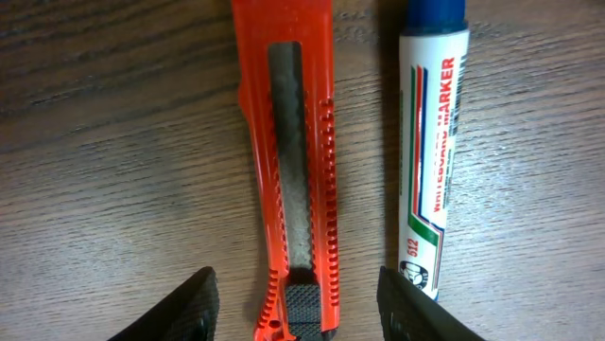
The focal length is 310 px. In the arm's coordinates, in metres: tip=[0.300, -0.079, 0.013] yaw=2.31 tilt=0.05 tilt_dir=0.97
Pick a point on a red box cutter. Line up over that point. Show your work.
Red box cutter: pixel (274, 22)
Going straight down, the gripper lands at: (299, 245)
Offset right in the picture ≈ -0.007 m
Offset up in the picture ≈ 0.073 m
Picture right, in the arm's axes = (cos(yaw), sin(yaw)) = (cos(2.31), sin(2.31)) = (-0.674, 0.739)
Picture up, in the arm's axes = (-sin(yaw), cos(yaw)) = (-0.739, -0.674)
Move = offset right × picture right + offset up × picture up = -0.007 × (-0.674, 0.739) + 0.073 × (-0.739, -0.674) = (-0.049, -0.054) m
Target = tip + move = (0.300, -0.079) + (-0.049, -0.054) = (0.251, -0.133) m
Distance to move = √((-0.049)² + (-0.054)²) = 0.073 m
Lined up already (within 0.02 m)? 0.073 ≥ 0.02, so no
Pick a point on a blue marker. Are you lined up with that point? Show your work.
Blue marker: pixel (433, 39)
Going straight down, the gripper lands at: (299, 245)
Offset right in the picture ≈ 0.031 m
Offset up in the picture ≈ 0.069 m
Picture right, in the arm's axes = (cos(yaw), sin(yaw)) = (cos(2.31), sin(2.31)) = (-0.674, 0.739)
Picture up, in the arm's axes = (-sin(yaw), cos(yaw)) = (-0.739, -0.674)
Move = offset right × picture right + offset up × picture up = 0.031 × (-0.674, 0.739) + 0.069 × (-0.739, -0.674) = (-0.072, -0.024) m
Target = tip + move = (0.300, -0.079) + (-0.072, -0.024) = (0.228, -0.103) m
Distance to move = √((-0.072)² + (-0.024)²) = 0.076 m
Lined up (within 0.02 m)? 0.076 ≥ 0.02, so no
